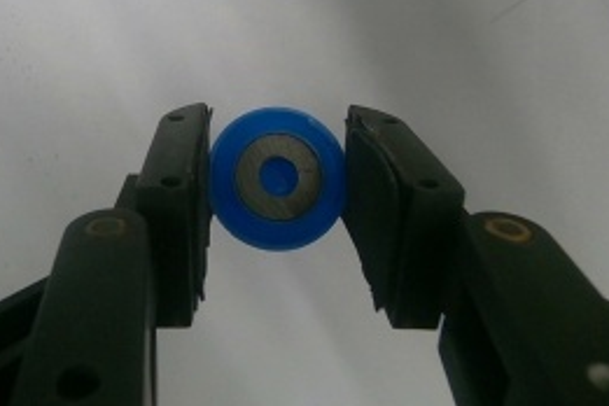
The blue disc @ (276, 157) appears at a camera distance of 3.5 inches.
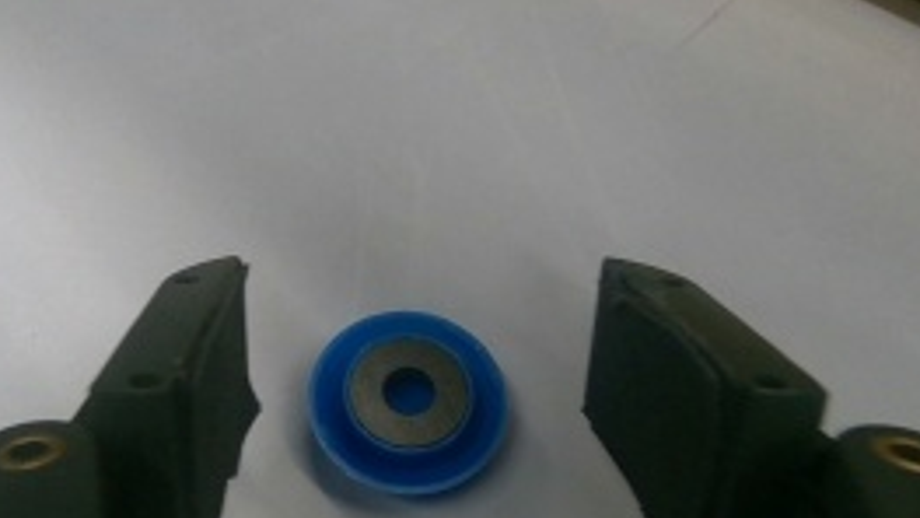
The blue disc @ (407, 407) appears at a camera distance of 4.4 inches.
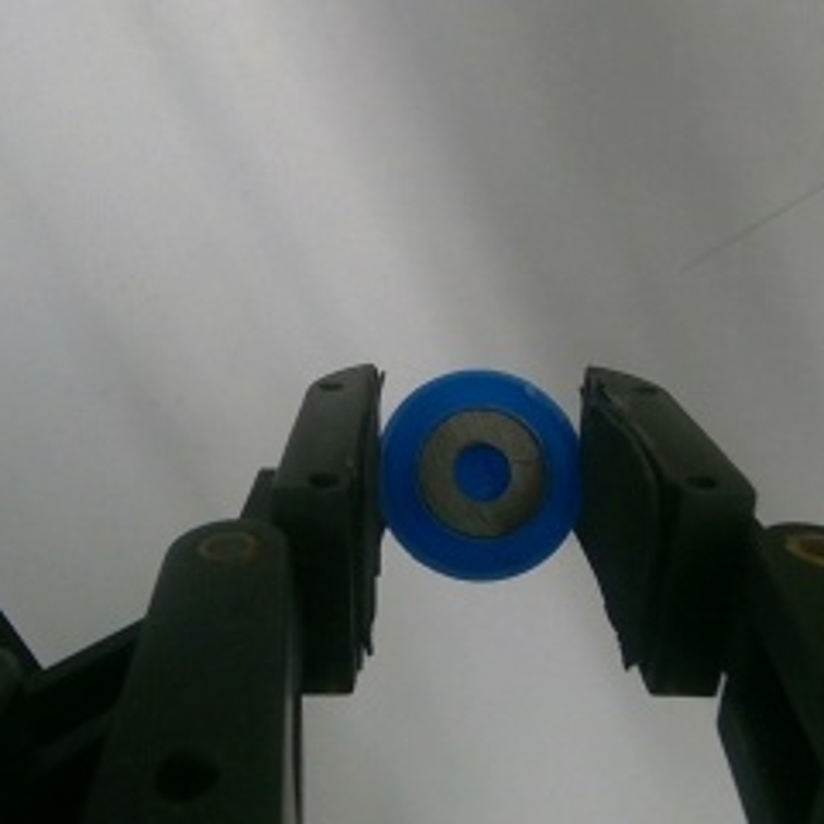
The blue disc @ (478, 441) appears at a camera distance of 3.5 inches.
